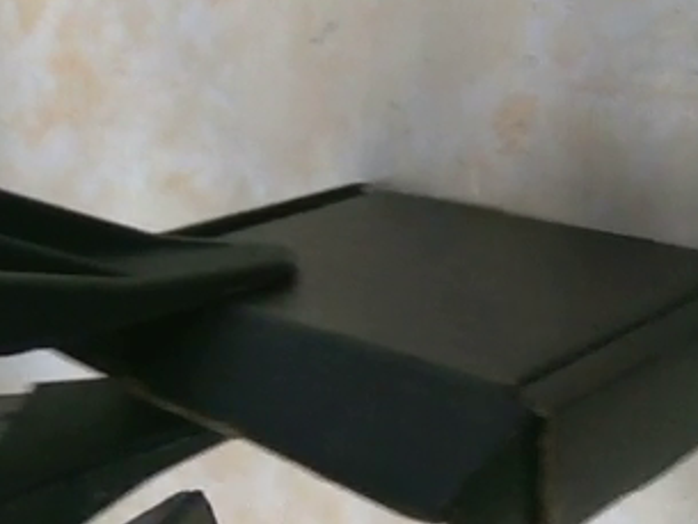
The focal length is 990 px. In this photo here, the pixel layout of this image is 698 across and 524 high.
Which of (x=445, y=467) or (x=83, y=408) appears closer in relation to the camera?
(x=445, y=467)

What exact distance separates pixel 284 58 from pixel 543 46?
0.323 ft

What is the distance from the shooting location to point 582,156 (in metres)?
0.228

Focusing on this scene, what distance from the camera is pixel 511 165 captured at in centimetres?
24.4

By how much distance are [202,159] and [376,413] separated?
206mm

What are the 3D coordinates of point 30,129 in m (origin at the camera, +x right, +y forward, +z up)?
(-0.131, 0.444, 0.054)

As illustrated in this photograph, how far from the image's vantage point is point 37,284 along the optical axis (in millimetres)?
173

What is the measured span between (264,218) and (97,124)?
16.8cm

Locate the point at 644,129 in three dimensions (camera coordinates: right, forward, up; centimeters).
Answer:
(6.5, 21.4, 2.9)

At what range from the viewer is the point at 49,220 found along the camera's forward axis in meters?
0.210

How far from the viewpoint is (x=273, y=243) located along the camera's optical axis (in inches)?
9.24

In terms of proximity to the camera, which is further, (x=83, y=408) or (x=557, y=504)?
(x=83, y=408)

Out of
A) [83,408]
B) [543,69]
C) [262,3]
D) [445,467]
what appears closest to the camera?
[445,467]

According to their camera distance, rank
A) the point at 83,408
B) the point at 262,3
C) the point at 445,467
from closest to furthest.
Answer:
the point at 445,467 < the point at 83,408 < the point at 262,3

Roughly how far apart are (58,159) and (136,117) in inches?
2.60

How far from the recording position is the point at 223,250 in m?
0.210

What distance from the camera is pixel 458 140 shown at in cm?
25.7

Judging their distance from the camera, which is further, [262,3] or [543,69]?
[262,3]

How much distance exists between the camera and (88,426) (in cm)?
20.2

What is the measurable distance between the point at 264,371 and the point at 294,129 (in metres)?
0.143

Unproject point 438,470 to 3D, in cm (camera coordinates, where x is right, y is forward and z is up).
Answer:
(1.3, 14.3, -3.1)

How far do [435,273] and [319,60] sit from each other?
115 millimetres

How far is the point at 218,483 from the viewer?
1.205 ft
